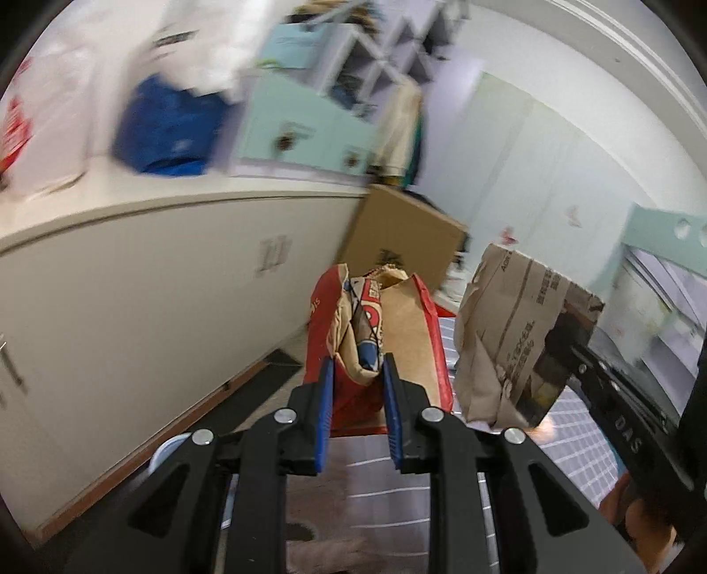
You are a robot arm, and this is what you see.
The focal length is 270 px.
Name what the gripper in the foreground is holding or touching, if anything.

A crumpled red and tan paper package

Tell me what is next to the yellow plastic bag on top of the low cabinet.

The bags on top of the low cabinet are blue and white, not yellow.

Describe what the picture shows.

A black gripper holds a crumpled red and tan paper package in a room with white cabinets, pale green drawers and a cardboard box, while another black device with a tan paper package is at the right.

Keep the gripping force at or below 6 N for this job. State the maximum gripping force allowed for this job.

6 N

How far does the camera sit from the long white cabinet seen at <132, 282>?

37.4 cm

